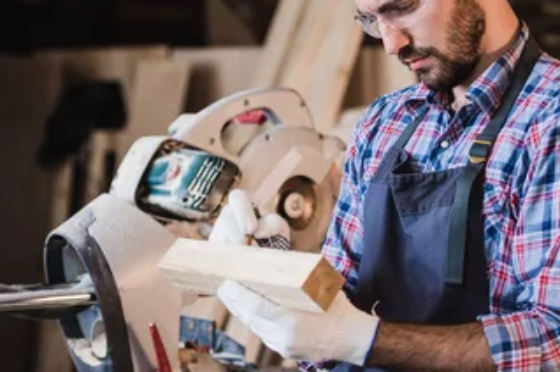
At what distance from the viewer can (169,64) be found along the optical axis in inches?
243

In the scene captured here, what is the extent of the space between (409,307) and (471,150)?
24 cm

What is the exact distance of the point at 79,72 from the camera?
22.8 ft

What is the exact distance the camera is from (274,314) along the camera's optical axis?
2.06 meters

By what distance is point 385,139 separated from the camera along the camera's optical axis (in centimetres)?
237

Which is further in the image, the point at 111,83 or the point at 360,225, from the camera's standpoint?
the point at 111,83

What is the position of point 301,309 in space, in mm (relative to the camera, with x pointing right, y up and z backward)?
(28, -162, -2030)

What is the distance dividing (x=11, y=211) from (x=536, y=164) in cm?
493

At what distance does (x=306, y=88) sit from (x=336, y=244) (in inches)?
112

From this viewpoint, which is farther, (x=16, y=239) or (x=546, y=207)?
(x=16, y=239)

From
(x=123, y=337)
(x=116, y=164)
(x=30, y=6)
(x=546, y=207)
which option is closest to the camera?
(x=546, y=207)

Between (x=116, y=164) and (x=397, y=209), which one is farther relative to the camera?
(x=116, y=164)

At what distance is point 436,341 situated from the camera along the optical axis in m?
2.04

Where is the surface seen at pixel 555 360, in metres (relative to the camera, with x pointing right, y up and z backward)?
(0.36, -0.23, -2.01)

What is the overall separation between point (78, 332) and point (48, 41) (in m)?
4.88

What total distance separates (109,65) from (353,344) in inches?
191

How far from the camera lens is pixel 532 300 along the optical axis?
202 centimetres

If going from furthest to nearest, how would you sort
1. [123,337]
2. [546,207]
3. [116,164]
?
[116,164] → [123,337] → [546,207]

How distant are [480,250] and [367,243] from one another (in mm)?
201

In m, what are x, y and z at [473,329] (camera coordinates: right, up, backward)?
(0.25, -0.19, -2.02)

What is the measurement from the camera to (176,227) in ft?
9.95

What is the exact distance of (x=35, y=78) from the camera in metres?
6.85

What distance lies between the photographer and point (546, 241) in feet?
6.67
